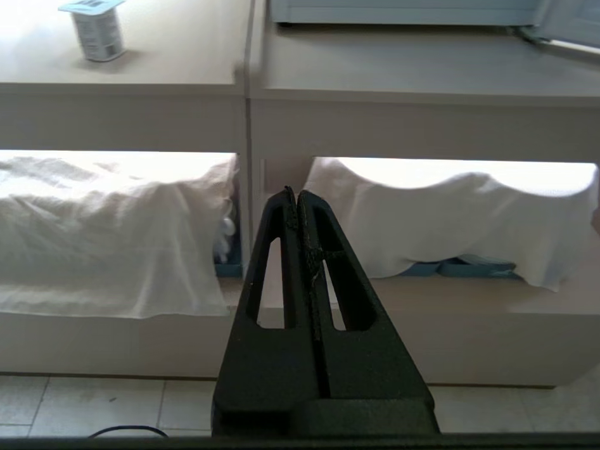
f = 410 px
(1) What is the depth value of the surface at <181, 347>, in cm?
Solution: It's about 96.6 cm away.
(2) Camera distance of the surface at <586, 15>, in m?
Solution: About 0.537 m.
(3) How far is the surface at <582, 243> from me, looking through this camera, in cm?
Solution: 88.9 cm from the camera.
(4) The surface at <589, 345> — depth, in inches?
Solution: 40.1 in.
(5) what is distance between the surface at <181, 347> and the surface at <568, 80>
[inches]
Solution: About 34.7 in.
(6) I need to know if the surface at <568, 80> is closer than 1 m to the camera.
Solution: yep
